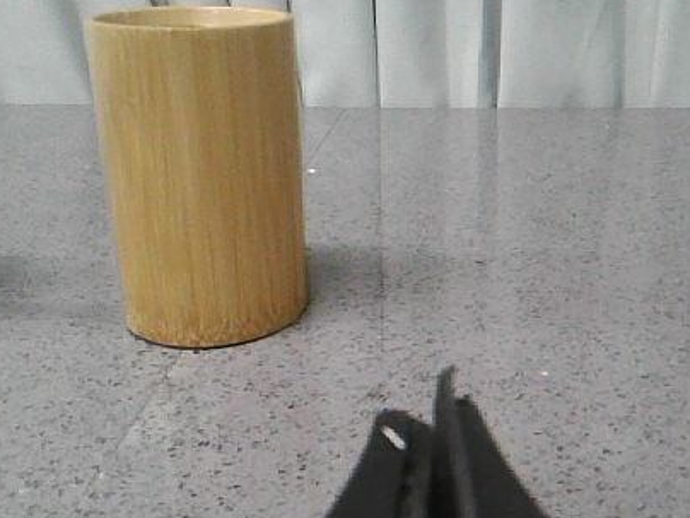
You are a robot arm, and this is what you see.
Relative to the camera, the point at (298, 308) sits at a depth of 38cm.
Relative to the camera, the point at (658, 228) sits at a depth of 46cm.
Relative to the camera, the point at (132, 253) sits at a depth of 35cm.
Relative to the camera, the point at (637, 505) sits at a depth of 25cm.
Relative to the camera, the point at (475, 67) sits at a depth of 74cm.
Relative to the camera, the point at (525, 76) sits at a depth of 73cm.
